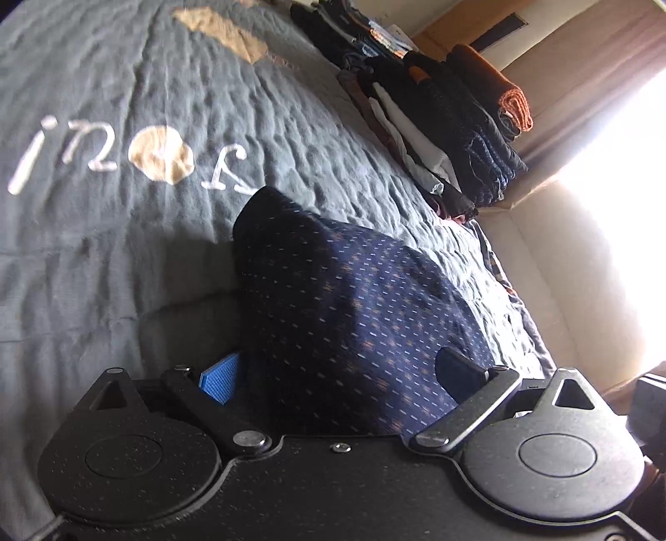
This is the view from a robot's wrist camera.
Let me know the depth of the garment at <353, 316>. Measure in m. 0.144 m.
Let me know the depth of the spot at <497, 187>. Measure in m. 0.557 m.
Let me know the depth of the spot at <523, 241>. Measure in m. 1.251 m.
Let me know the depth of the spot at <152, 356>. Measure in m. 0.121 m.
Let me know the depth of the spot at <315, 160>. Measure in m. 0.326 m.
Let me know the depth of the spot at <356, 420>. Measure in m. 0.119 m.
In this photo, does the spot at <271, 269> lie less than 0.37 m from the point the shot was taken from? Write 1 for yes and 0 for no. 1
